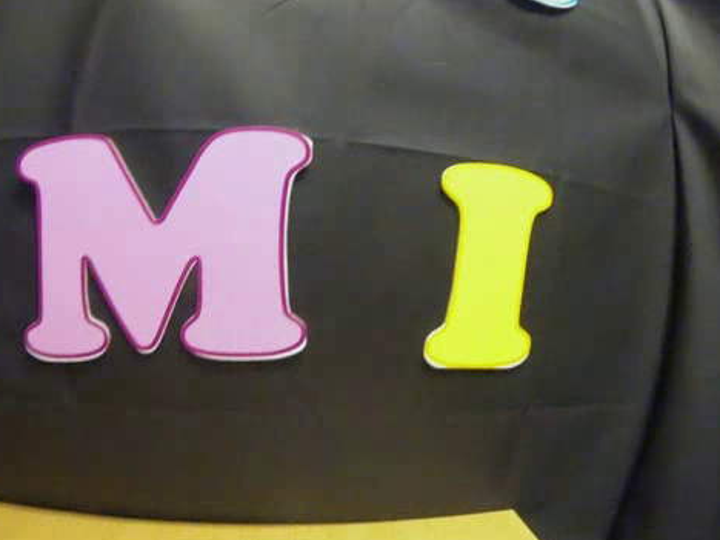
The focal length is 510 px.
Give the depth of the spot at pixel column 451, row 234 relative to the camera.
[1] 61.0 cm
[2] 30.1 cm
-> 1
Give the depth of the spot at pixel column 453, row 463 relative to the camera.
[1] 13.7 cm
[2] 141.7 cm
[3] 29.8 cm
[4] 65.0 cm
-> 4
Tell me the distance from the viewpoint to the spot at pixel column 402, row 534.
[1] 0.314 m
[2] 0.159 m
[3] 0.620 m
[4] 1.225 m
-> 3
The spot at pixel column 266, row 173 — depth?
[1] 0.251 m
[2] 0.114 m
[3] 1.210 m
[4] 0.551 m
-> 4
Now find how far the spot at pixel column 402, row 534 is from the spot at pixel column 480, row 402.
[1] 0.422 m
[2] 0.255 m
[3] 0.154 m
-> 2
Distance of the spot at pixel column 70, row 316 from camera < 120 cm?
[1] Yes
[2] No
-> 1
